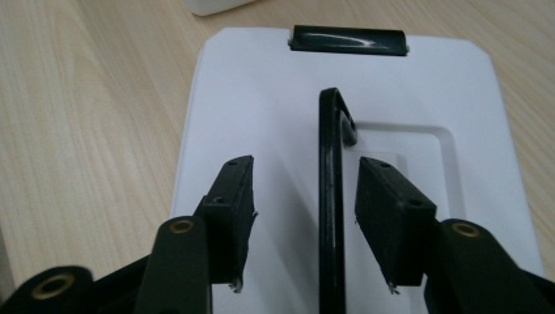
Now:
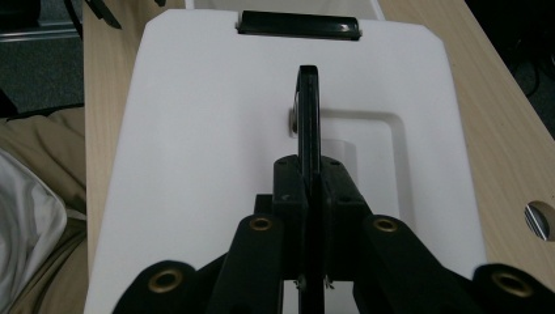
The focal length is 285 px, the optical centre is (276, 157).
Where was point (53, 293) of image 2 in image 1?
out of view
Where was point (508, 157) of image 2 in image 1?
out of view
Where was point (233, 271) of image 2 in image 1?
on the gripper
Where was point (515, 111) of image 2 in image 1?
out of view
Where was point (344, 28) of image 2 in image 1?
moved
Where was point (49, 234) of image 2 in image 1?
out of view
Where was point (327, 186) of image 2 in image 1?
on the gripper
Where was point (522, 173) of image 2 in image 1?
out of view
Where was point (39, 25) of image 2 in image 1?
out of view
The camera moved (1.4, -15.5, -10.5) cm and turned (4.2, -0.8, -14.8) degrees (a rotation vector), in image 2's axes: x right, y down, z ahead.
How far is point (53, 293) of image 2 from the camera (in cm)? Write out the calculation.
In image 1: out of view, so can't triangulate
Depth ~ 33.6 cm
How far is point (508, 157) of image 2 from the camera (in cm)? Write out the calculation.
In image 1: out of view, so can't triangulate
Depth ~ 37.9 cm
